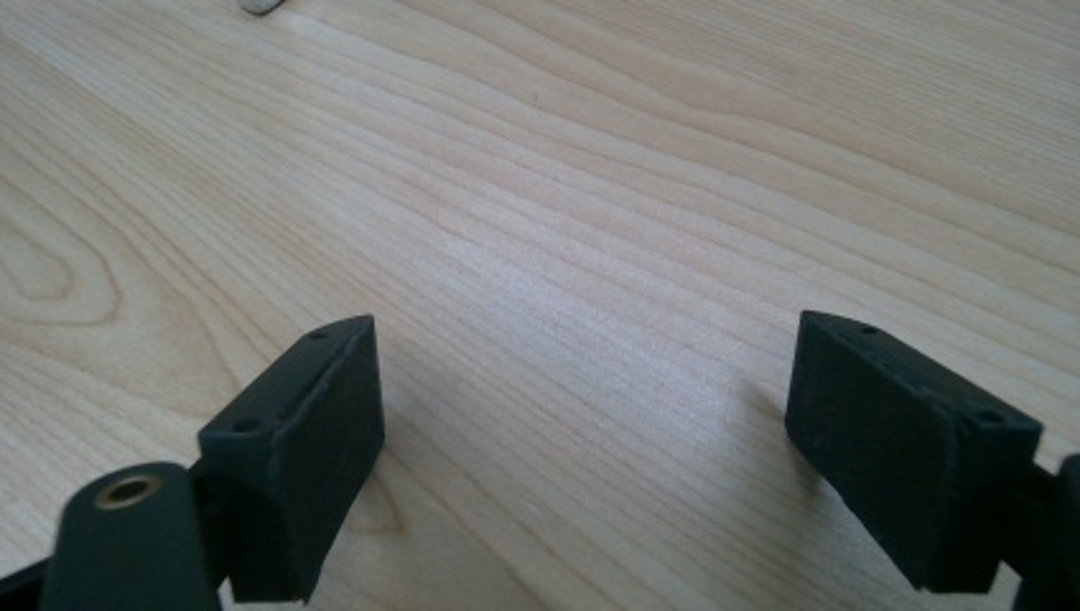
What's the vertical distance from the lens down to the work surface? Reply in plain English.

It's 10.4 centimeters up.

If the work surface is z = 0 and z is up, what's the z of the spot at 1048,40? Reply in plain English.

It's 0.0 centimeters up.

